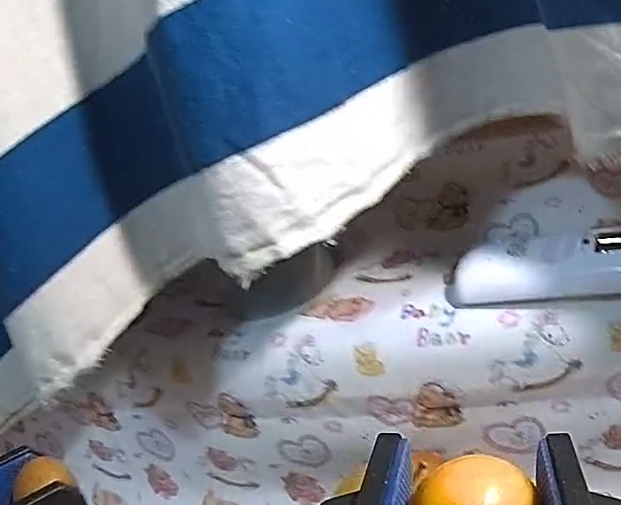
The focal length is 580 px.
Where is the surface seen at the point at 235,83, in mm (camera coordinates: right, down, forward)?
(-31, -64, 215)

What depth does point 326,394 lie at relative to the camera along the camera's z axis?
319mm

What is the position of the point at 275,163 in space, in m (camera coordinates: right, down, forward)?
(-0.014, -0.034, 0.224)

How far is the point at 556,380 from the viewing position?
0.866 feet

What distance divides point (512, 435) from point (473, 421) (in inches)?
0.98

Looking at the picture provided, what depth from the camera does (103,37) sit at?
0.861 feet

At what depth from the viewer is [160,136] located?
10.65 inches

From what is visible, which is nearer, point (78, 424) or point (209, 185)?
point (209, 185)

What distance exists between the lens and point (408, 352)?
0.947ft

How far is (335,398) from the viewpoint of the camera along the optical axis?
0.32m

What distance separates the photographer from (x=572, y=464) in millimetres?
96

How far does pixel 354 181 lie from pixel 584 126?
9.7 cm

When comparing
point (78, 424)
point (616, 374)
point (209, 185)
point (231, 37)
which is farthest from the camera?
point (78, 424)

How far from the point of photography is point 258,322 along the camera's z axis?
34.9 cm

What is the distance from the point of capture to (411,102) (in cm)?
26.9

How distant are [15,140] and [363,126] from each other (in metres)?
0.17

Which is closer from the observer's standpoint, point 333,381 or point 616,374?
point 616,374

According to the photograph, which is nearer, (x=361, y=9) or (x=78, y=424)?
(x=361, y=9)

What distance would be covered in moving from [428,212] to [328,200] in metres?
0.16

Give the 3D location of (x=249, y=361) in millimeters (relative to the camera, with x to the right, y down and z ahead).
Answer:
(-37, 63, 335)

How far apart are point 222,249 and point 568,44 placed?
0.16 meters

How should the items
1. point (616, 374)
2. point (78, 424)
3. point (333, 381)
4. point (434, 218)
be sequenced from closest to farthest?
point (616, 374)
point (333, 381)
point (434, 218)
point (78, 424)
